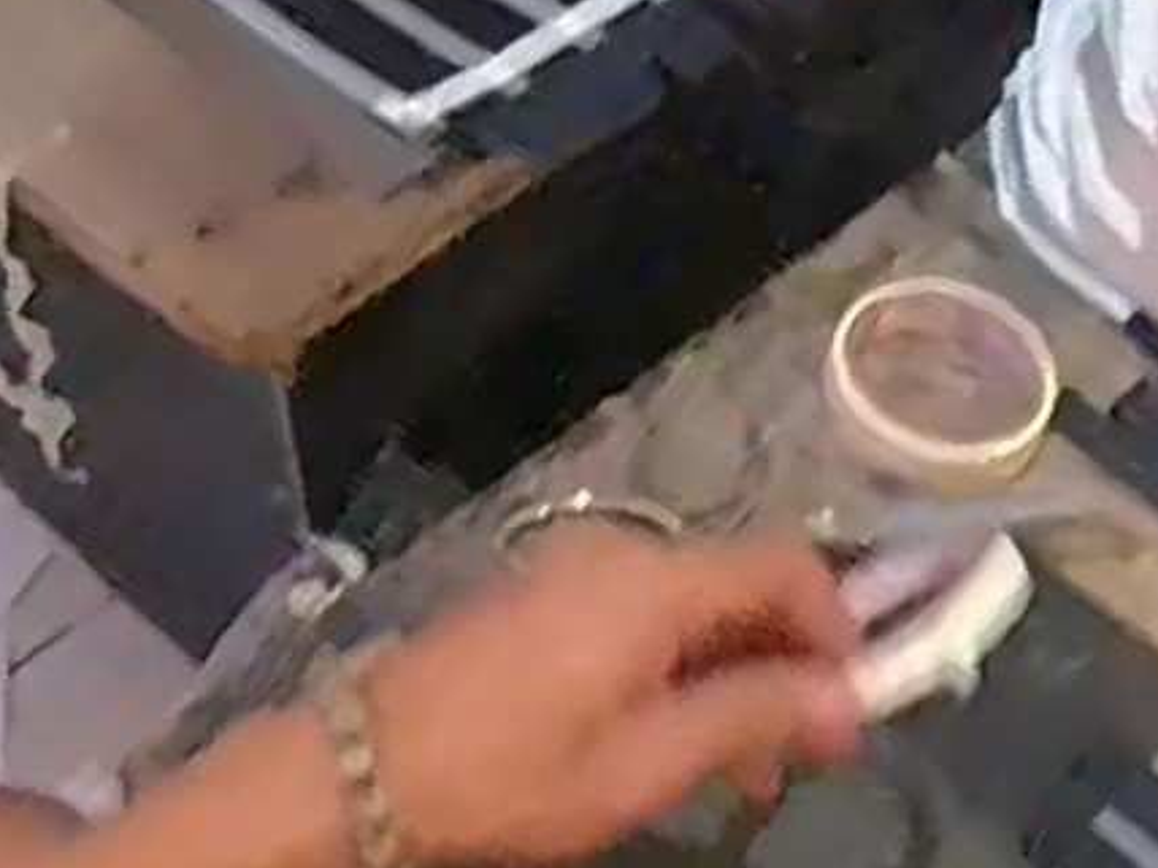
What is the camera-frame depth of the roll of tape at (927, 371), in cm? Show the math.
Opposite edges: (824, 385), (1060, 385)
Physical size across the line of sight ~ 9.6 cm
Apparent size = 1060 - 824 = 236 px
Focal length ~ 1640 px
Depth = focal length * physical size / apparent size = 1640 * 9.6 / 236 = 66.7 cm
